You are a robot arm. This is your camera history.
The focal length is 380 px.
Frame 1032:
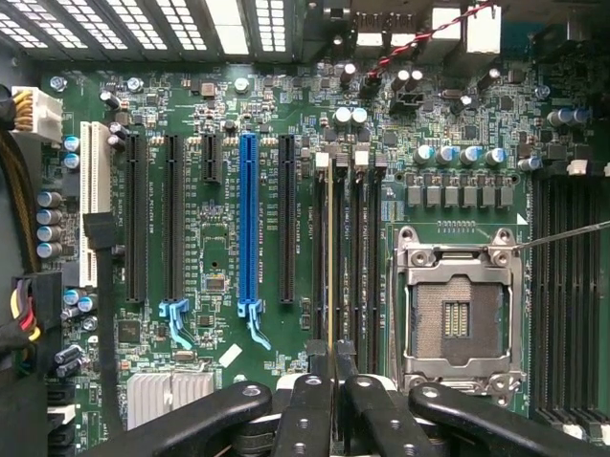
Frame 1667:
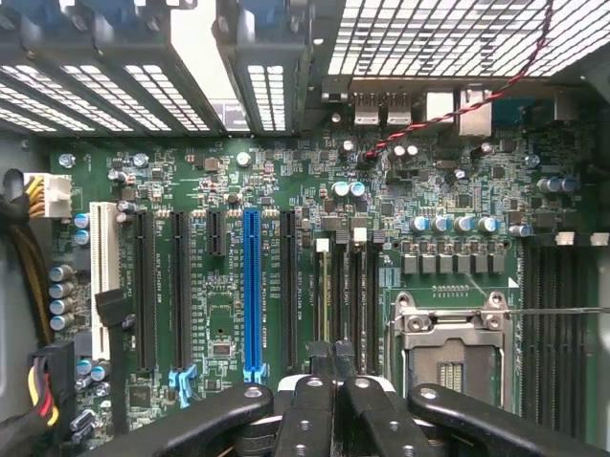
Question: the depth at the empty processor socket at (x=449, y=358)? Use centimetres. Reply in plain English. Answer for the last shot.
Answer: Its depth is about 22.0 cm.

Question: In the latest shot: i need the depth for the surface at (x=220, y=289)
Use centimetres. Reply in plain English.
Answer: 21.8 cm from the camera.

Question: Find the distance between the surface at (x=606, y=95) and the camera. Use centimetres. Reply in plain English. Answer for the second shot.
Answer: It's roughly 17.5 cm from the lens.

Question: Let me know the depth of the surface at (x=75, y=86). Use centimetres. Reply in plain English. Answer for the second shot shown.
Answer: Roughly 13.7 cm.

